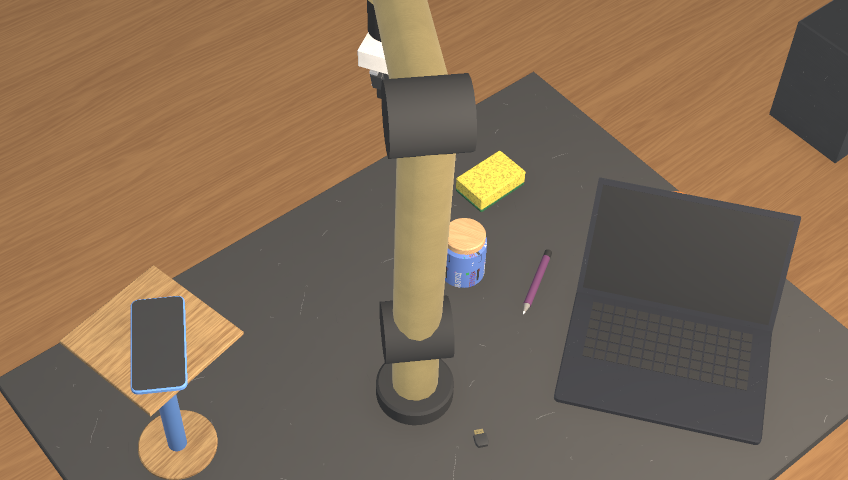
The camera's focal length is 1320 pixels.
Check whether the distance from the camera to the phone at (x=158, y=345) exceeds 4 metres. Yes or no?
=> No
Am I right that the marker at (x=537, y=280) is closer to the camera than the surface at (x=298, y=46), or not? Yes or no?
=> Yes
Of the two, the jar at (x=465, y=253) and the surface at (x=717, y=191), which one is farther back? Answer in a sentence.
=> Comparing how far the jar at (x=465, y=253) and the surface at (x=717, y=191) are from the camera, the farther is the surface at (x=717, y=191).
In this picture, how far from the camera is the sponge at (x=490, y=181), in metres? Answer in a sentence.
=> The distance between the lens and the sponge at (x=490, y=181) is 2.33 metres.
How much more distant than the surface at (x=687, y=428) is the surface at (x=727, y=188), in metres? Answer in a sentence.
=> The offset in depth of the surface at (x=727, y=188) relative to the surface at (x=687, y=428) is 1.41 metres.
